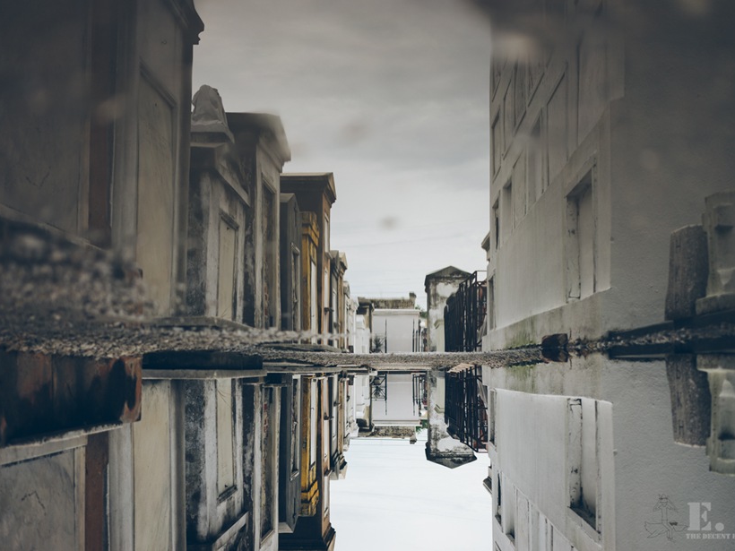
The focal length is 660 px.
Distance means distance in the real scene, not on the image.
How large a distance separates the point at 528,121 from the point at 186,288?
233 inches

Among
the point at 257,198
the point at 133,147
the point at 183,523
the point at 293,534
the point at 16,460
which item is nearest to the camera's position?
the point at 16,460

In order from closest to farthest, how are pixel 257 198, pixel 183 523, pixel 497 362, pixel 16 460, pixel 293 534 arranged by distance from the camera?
1. pixel 16 460
2. pixel 183 523
3. pixel 497 362
4. pixel 257 198
5. pixel 293 534

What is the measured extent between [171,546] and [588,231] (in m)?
5.43

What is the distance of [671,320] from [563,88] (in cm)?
468

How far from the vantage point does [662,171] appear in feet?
19.2

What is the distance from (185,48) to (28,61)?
3801 millimetres

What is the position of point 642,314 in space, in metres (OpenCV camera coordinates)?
(2.42, 0.35, 5.84)

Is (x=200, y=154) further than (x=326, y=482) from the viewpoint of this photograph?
No

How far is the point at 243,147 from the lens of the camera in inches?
422

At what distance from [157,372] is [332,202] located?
16.6m

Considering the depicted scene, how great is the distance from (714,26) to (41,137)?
221 inches

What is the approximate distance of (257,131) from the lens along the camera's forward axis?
10.8 meters

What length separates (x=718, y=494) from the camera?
19.0ft

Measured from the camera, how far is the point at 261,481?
1080 centimetres

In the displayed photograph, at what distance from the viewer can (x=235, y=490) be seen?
349 inches

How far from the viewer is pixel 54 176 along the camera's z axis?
14.2ft

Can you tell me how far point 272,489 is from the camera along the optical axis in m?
11.6

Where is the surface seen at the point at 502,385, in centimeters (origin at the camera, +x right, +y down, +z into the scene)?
(266, 218, 1308)

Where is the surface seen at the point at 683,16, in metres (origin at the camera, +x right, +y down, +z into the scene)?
(2.82, -2.31, 5.92)

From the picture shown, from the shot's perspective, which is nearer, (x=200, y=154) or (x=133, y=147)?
(x=133, y=147)

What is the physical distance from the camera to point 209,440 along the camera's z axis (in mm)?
7564

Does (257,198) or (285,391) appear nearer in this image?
(257,198)
